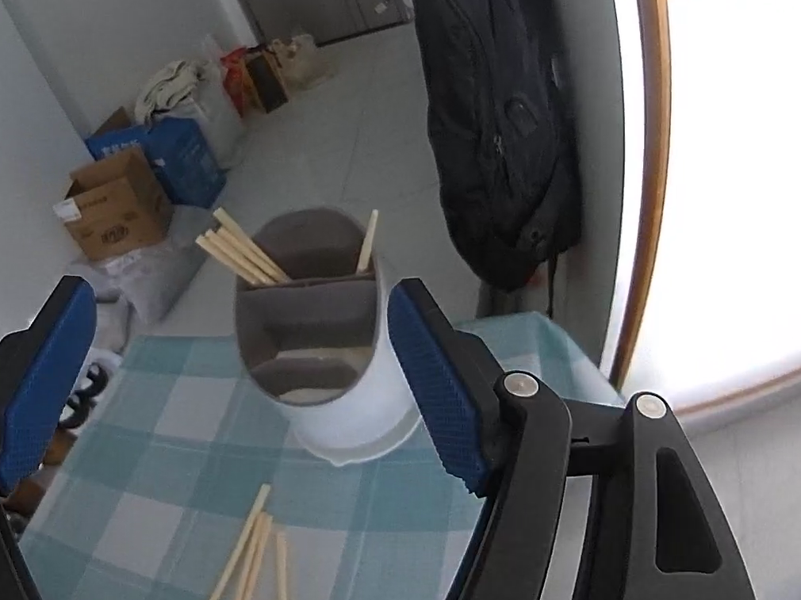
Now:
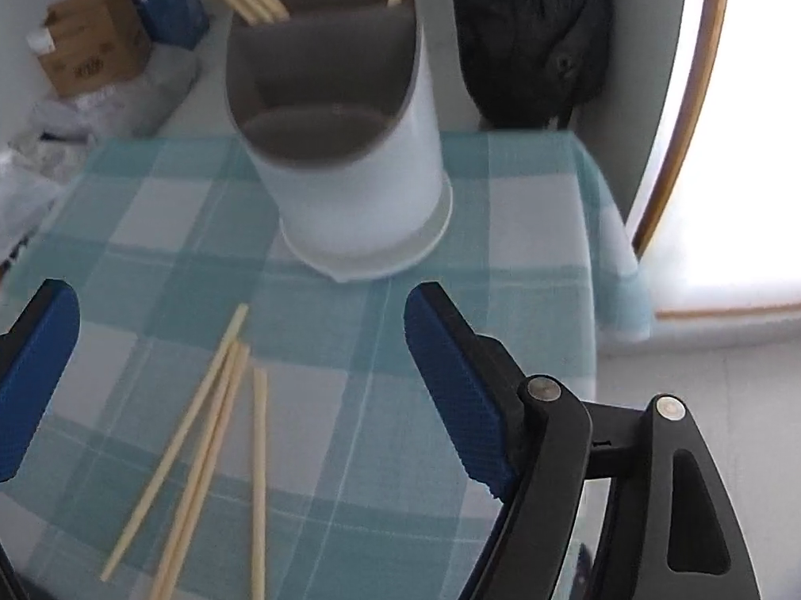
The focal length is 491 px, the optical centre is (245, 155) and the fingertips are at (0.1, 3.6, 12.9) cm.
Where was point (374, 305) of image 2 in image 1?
[366, 482]
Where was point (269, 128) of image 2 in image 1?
[272, 369]
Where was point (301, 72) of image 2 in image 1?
[295, 319]
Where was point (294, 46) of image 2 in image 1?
[288, 303]
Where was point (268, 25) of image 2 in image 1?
[267, 287]
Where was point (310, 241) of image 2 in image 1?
[314, 439]
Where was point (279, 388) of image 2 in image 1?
[295, 545]
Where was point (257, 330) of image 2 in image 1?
[277, 504]
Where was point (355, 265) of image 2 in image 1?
[350, 454]
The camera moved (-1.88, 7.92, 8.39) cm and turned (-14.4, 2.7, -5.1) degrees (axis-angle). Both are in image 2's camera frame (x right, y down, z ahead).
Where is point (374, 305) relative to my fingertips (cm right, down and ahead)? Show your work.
In image 1: (366, 482)
Lens distortion: too large to triangulate
Depth by eye ~ 27.5 cm
Right of the camera ~ 7.7 cm
Down from the camera ~ 8.9 cm
From the fingertips = (right, down, depth) - fingertips = (7.7, 8.9, 27.5) - (0.1, 3.6, 12.9) = (7.6, 5.3, 14.6) cm
Would the fingertips close on that exact spot? no
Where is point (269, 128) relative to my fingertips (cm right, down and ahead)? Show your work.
In image 1: (272, 369)
Lens distortion: too large to triangulate
Depth by eye ~ 25.5 cm
Right of the camera = (x - centre x) * depth / focal length = (269 - 245) * 25.5 / 491 = 1.2 cm
Down from the camera = (y - centre y) * depth / focal length = (128 - 155) * 25.5 / 491 = -1.4 cm
From the fingertips = (right, down, depth) - fingertips = (1.2, -1.4, 25.5) - (0.1, 3.6, 12.9) = (1.1, -5.0, 12.6) cm
Would the fingertips close on that exact spot? no
